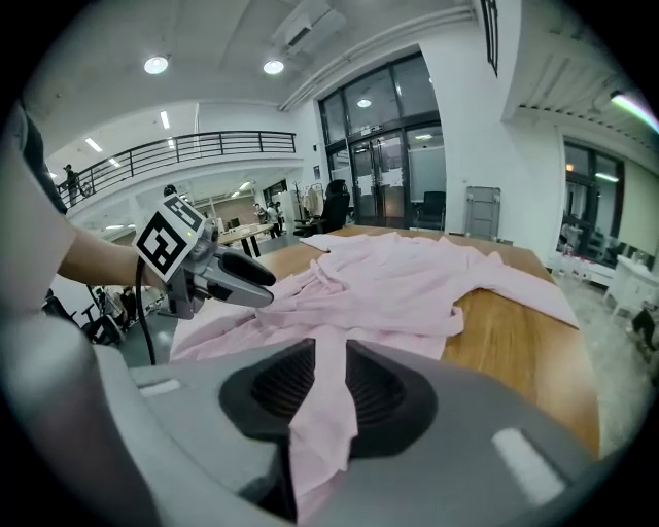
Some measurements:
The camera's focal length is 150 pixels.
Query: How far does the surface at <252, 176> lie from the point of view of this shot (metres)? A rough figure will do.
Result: 5.03 m
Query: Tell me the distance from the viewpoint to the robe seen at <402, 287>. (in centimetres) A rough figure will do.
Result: 29 cm
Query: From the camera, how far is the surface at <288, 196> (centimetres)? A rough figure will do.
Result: 537 cm
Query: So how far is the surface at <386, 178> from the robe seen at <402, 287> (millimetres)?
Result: 4291 mm
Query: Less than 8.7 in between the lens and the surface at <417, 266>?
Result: no
